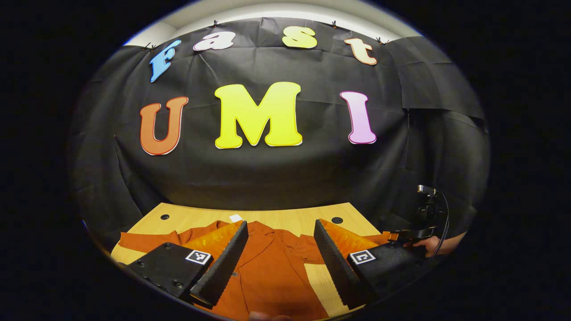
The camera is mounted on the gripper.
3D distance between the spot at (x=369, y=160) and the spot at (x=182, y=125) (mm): 911
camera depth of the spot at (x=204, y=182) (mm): 576
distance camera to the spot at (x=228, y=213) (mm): 619
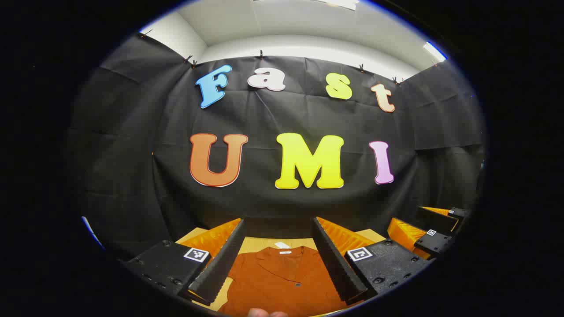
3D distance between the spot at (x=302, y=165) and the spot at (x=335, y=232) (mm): 575
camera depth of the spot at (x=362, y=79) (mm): 717
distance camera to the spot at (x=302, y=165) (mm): 671
